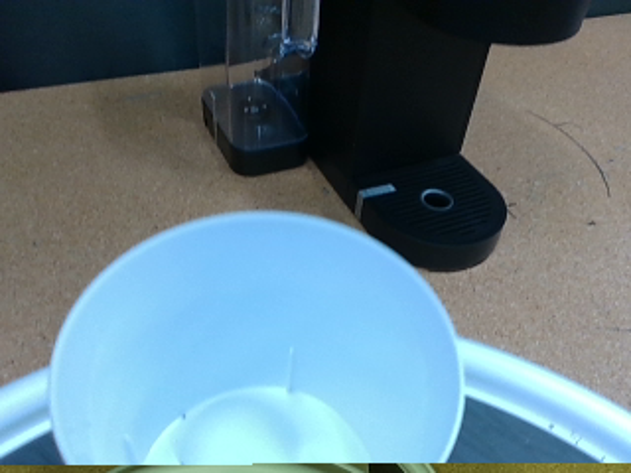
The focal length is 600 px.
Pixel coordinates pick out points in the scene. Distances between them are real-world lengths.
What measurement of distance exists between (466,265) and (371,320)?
0.364 meters

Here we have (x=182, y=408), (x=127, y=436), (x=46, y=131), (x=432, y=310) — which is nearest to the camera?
(x=432, y=310)

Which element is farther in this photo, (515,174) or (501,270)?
(515,174)

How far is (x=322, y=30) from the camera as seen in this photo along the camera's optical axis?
0.495 meters

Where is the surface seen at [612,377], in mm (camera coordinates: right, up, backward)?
(201, -99, -426)

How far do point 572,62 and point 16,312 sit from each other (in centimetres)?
71.3

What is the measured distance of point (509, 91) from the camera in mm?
723

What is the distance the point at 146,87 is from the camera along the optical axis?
2.171 feet

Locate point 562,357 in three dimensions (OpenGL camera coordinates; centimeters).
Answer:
(17.0, -8.7, -43.6)

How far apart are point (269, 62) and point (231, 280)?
383 mm

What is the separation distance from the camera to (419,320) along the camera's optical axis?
0.124 meters

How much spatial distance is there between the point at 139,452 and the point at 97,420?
0.121ft

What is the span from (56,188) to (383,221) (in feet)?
0.933

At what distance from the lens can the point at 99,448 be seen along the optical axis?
0.114 m

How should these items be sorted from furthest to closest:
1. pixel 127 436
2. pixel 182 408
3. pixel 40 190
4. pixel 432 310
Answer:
pixel 40 190, pixel 182 408, pixel 127 436, pixel 432 310

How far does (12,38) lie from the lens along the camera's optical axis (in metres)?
0.607

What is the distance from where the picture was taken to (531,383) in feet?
0.629

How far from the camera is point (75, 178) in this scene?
53.8 centimetres

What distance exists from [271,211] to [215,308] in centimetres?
38.3

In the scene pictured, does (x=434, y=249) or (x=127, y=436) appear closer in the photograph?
(x=127, y=436)

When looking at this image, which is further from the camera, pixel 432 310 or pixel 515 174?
pixel 515 174

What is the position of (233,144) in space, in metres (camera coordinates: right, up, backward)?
(-0.082, 0.082, -0.542)

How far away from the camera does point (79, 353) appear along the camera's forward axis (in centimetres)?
11.0
